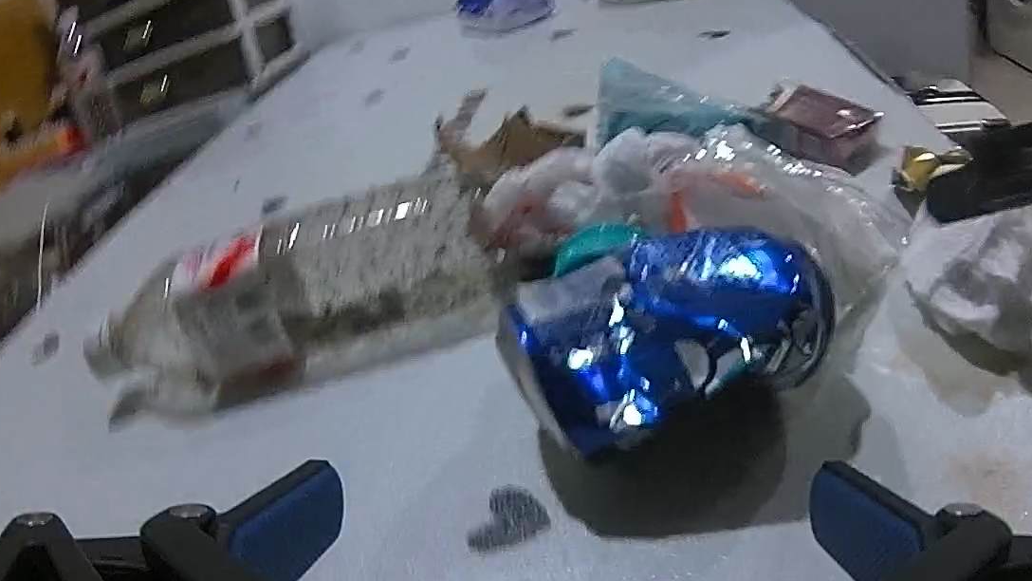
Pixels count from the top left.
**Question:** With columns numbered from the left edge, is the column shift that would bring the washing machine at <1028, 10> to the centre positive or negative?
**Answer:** Negative

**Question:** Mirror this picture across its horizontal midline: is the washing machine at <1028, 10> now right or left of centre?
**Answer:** Right

